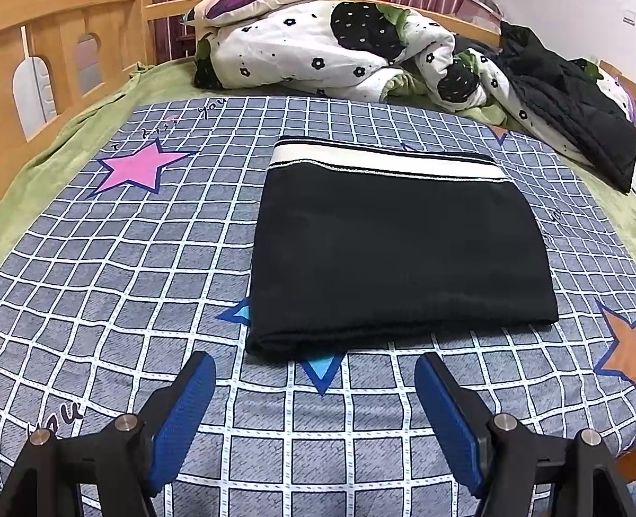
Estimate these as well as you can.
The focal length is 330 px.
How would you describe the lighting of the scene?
The scene is brightly and fairly evenly lit.
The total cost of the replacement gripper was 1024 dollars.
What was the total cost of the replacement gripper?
1024 dollars
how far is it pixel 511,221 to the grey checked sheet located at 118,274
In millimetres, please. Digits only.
439
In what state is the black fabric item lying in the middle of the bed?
It is folded and lying flat.
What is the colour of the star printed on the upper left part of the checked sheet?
Pink
